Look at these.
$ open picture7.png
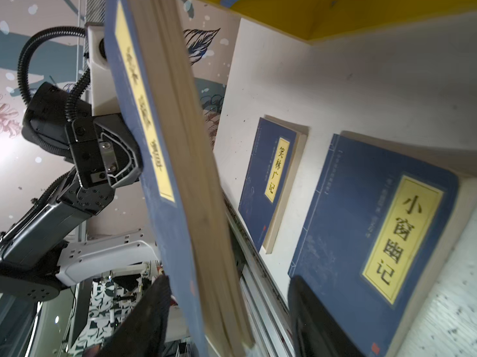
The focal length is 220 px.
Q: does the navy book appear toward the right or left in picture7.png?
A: Right.
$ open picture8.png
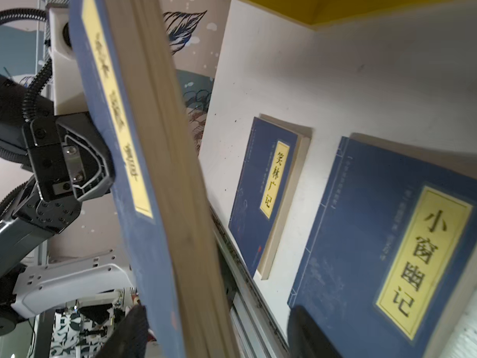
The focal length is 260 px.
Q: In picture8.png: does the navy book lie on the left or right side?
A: Right.
